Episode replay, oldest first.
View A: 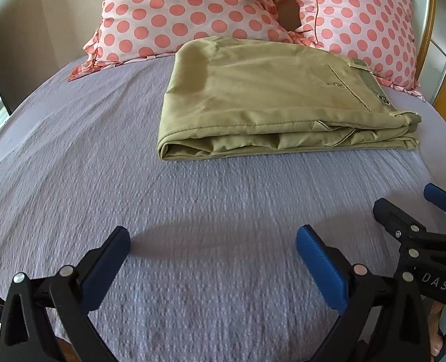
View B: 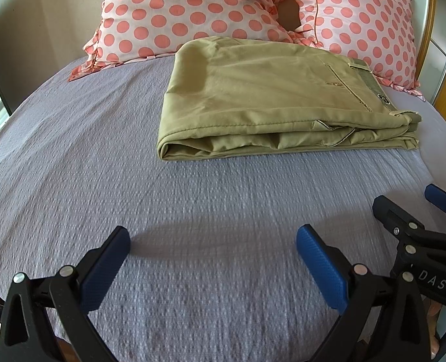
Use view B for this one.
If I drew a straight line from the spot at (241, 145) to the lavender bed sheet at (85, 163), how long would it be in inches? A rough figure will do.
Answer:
5
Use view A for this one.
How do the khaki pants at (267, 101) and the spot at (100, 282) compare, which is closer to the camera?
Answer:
spot at (100, 282)
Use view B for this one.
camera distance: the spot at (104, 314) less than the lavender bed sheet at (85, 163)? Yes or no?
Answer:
yes
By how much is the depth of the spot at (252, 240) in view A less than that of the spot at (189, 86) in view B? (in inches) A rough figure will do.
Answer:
3
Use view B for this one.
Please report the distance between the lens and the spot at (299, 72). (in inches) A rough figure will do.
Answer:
9
